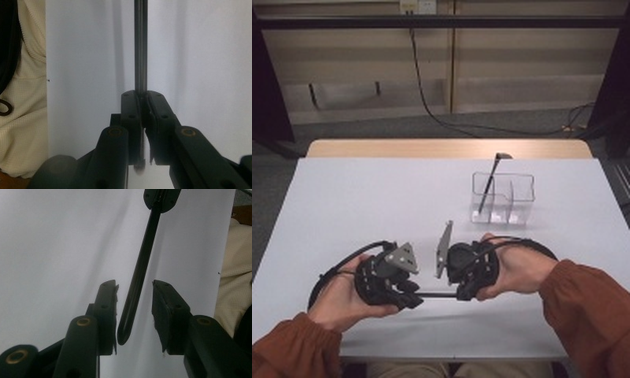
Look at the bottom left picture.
Say how far the point at (127, 306) is from the rod near (138, 273). -> 1.9 cm
which is deeper the point at (105, 199) or the point at (106, 329) -> the point at (105, 199)
Depth-wise, the rod near (138, 273) or the point at (136, 249): which comes first? -> the rod near (138, 273)
Need to know the nearer one: the point at (127, 306) or the point at (25, 307). -> the point at (127, 306)
How far into the scene is the point at (154, 343), counting from the camera? -> 16.0 cm
